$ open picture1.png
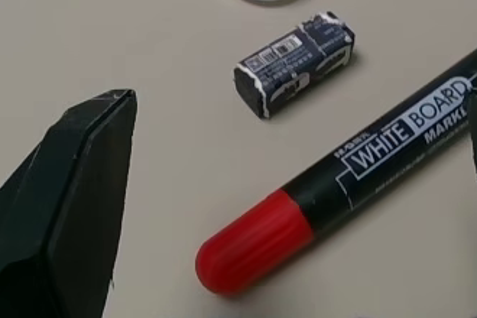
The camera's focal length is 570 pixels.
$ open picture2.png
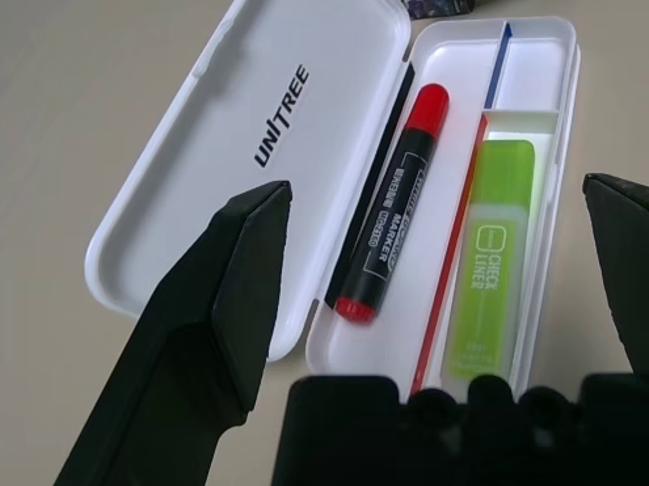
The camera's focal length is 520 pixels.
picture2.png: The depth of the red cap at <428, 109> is 25.8 centimeters.
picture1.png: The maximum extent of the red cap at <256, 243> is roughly 3.3 centimeters.
